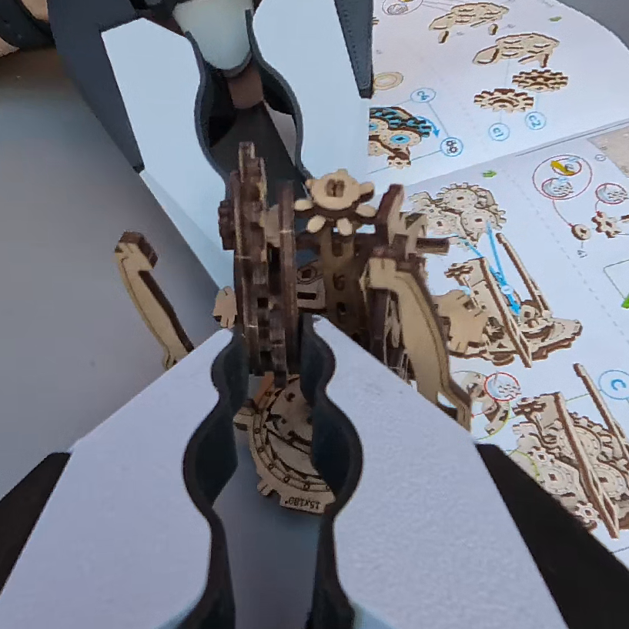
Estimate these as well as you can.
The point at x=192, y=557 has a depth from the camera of 7.4 cm.
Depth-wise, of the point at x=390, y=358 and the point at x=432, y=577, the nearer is the point at x=432, y=577.
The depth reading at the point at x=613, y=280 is 20.6 cm.
